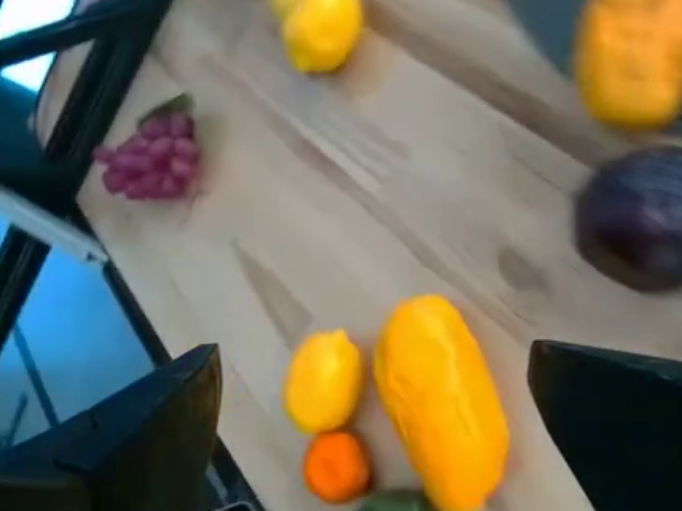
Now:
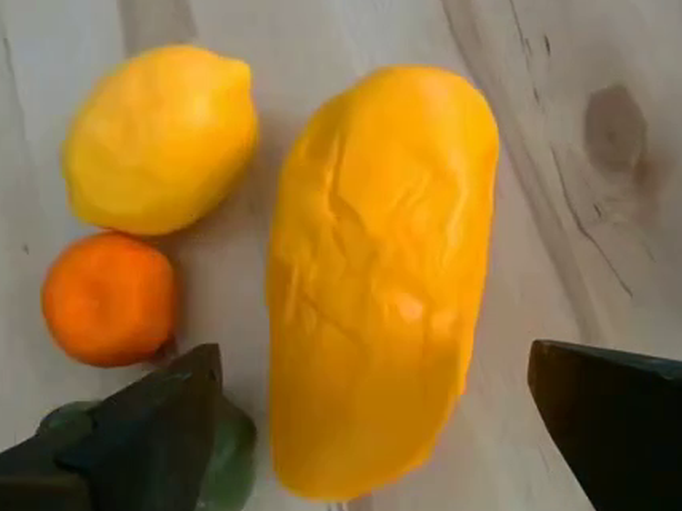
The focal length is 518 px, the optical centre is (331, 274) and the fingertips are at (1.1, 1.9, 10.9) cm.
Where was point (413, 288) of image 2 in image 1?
[445, 400]
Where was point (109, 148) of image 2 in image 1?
[304, 397]
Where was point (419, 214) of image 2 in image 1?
[433, 367]
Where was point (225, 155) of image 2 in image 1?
[351, 375]
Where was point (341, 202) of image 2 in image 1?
[401, 379]
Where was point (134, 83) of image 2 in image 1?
[301, 364]
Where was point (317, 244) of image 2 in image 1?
[400, 399]
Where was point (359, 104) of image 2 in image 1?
[393, 330]
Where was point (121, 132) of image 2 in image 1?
[306, 388]
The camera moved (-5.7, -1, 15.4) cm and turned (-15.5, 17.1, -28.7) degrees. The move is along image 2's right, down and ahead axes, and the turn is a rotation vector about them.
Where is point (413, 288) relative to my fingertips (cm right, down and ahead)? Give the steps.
Same point in image 1: (445, 400)
Lens distortion: small
Corrected for the turn = (445, 400) rotated by (15.5, -17.1, 28.7) degrees = (255, 262)
Disparity in x = 255 − 413 = -158 px
Pixels from centre = 255 − 331 = -76 px
Depth = (focal length × move right − pixels from centre × move ahead) ÷ disparity = (518 × (-5.7) − (-76) × 15.4) ÷ (-158) = (-2952.6 − (-1170.4)) ÷ (-158) = -1782.2 ÷ (-158) = 11.3 cm
Right of the camera = (x − centre x) × depth ÷ focal length = (413 − 331) × 11.3 ÷ 518 = 1.8 cm
Down from the camera = (y − centre y) × depth ÷ focal length = (288 − 274) × 11.3 ÷ 518 = 0.3 cm
Offset = (right, down, depth) − fingertips = (1.8, 0.3, 11.3) − (1.1, 1.9, 10.9) = (0.7, -1.6, 0.4) cm
Would closing now pinch that exact spot? maybe
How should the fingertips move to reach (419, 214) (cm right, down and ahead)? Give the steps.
Same point in image 1: (433, 367)
Lens distortion: small
Corrected for the turn = (433, 367) rotated by (15.5, -17.1, 28.7) degrees = (260, 229)
Disparity in x = 260 − 419 = -159 px
Pixels from centre = 260 − 331 = -71 px
Depth = (focal length × move right − pixels from centre × move ahead) ÷ disparity = (518 × (-5.7) − (-71) × 15.4) ÷ (-159) = (-2952.6 − (-1093.4)) ÷ (-159) = -1859.2 ÷ (-159) = 11.7 cm
Right of the camera = (x − centre x) × depth ÷ focal length = (419 − 331) × 11.7 ÷ 518 = 2.0 cm
Down from the camera = (y − centre y) × depth ÷ focal length = (214 − 274) × 11.7 ÷ 518 = -1.4 cm
Offset = (right, down, depth) − fingertips = (2.0, -1.4, 11.7) − (1.1, 1.9, 10.9) = (0.9, -3.3, 0.8) cm
Would closing now pinch that exact spot? no
